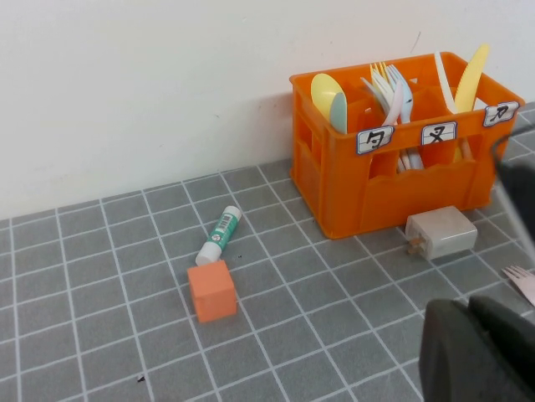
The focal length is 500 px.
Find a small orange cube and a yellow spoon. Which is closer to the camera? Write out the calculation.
Small orange cube: pixel (211, 280), depth ≈ 46.0 cm
Yellow spoon: pixel (323, 90), depth ≈ 51.7 cm
Depths: 46.0 < 51.7
Closer: small orange cube
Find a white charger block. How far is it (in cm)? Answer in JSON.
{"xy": [446, 232], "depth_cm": 51.6}
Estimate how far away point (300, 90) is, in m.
0.541
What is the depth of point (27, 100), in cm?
52.7
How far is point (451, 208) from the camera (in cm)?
54.9
